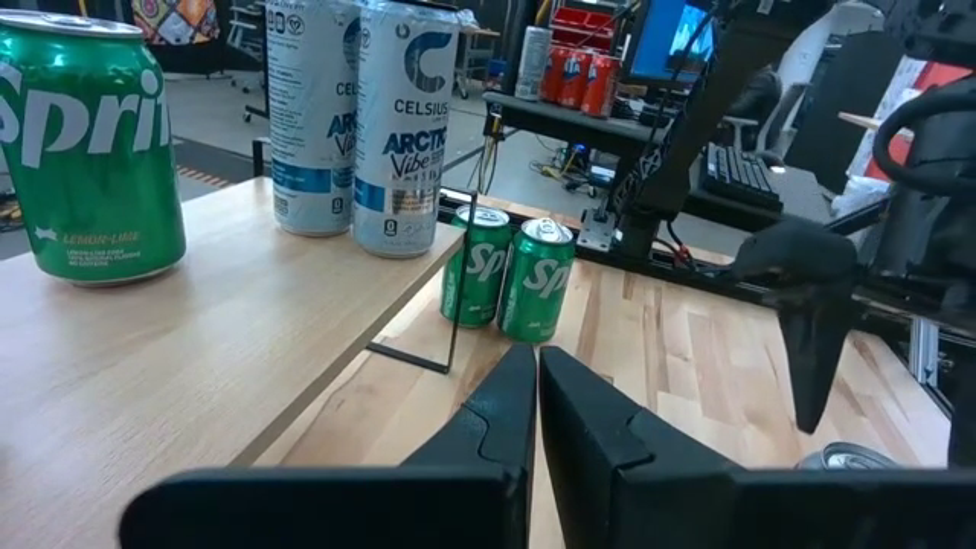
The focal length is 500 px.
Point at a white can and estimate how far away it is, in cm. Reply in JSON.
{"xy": [407, 51], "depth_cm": 27.1}
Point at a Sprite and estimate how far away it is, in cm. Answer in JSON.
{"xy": [537, 276], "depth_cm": 48.3}
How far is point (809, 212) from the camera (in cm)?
95.9
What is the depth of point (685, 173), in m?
0.646
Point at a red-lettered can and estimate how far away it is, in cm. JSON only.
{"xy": [604, 66], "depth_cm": 103.3}
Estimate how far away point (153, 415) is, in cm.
18.6
